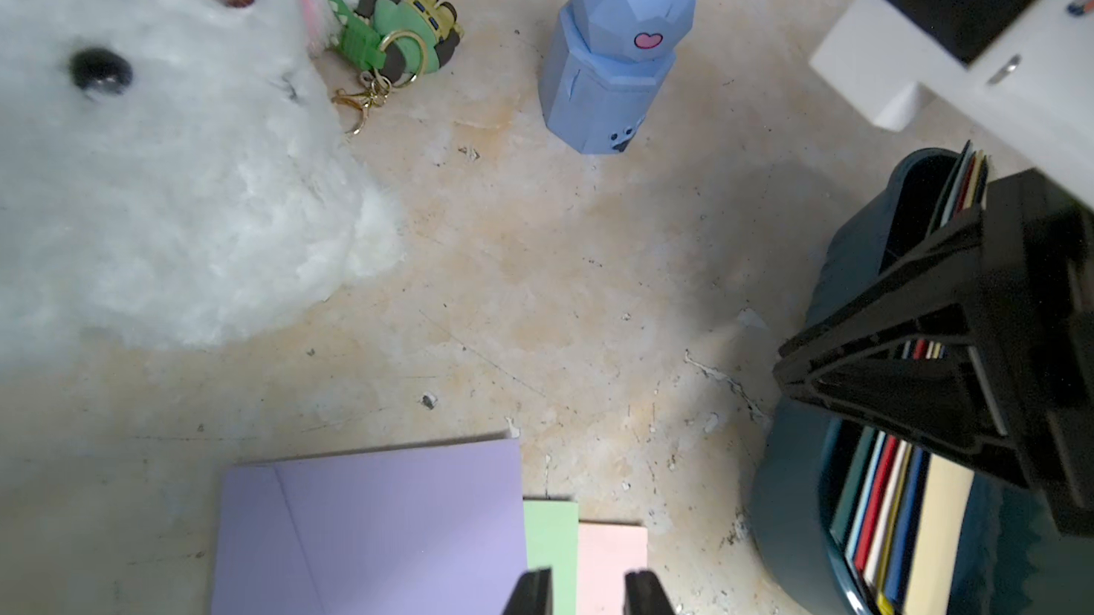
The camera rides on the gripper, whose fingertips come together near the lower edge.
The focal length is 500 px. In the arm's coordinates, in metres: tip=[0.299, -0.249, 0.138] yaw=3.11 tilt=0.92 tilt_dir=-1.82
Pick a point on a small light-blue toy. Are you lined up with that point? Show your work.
Small light-blue toy: at (623, 33)
Where the gripper would land if lowered vertically: (510, 571)
Gap right in the picture ≈ 0.026 m
Gap up in the picture ≈ 0.205 m
Picture right, in the arm's axes = (cos(yaw), sin(yaw)) = (cos(3.11), sin(3.11)) = (-1.000, 0.032)
Picture up, in the arm's axes = (-sin(yaw), cos(yaw)) = (-0.032, -1.000)
Move = gap right * picture right + gap up * picture up = 0.026 * (-1.000, 0.032) + 0.205 * (-0.032, -1.000) = (-0.033, -0.204) m
Target = tip + move = (0.299, -0.249) + (-0.033, -0.204) = (0.266, -0.453) m
Distance to move = sqrt((-0.033)^2 + (-0.204)^2) = 0.207 m
Lined up (within 0.02 m)? 0.207 >= 0.02, so no
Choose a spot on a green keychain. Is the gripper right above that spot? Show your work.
Green keychain: at (400, 30)
Where the gripper would land if lowered vertically: (510, 571)
Gap right in the picture ≈ -0.074 m
Gap up in the picture ≈ 0.228 m
Picture right, in the arm's axes = (cos(yaw), sin(yaw)) = (cos(3.11), sin(3.11)) = (-1.000, 0.032)
Picture up, in the arm's axes = (-sin(yaw), cos(yaw)) = (-0.032, -1.000)
Move = gap right * picture right + gap up * picture up = -0.074 * (-1.000, 0.032) + 0.228 * (-0.032, -1.000) = (0.067, -0.230) m
Target = tip + move = (0.299, -0.249) + (0.067, -0.230) = (0.366, -0.479) m
Distance to move = sqrt(0.067^2 + (-0.230)^2) = 0.240 m
Lined up (within 0.02 m)? 0.240 >= 0.02, so no
